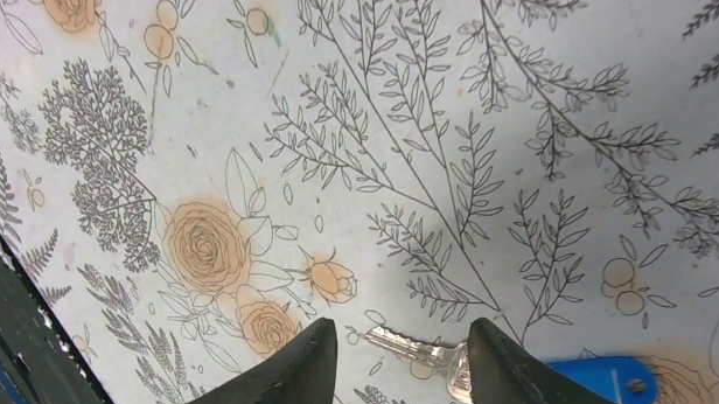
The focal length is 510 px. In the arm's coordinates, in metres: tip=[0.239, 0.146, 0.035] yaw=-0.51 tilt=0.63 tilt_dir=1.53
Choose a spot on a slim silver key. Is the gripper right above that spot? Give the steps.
Slim silver key: at (416, 348)
Spot straight below the gripper: (430, 293)
Error right in the picture ≈ -0.006 m
Error up in the picture ≈ -0.023 m
Picture right, in the arm's axes = (cos(yaw), sin(yaw)) = (cos(-0.51), sin(-0.51)) = (0.873, -0.488)
Picture up, in the arm's axes = (-sin(yaw), cos(yaw)) = (0.488, 0.873)
Move = error right · picture right + error up · picture up = -0.006 · (0.873, -0.488) + (-0.023) · (0.488, 0.873) = (-0.016, -0.017) m
Target = tip + move = (0.239, 0.146) + (-0.016, -0.017) = (0.223, 0.129) m
Length of the move = √((-0.016)² + (-0.017)²) = 0.023 m
Lined up (within 0.02 m)? 0.023 ≥ 0.02, so no
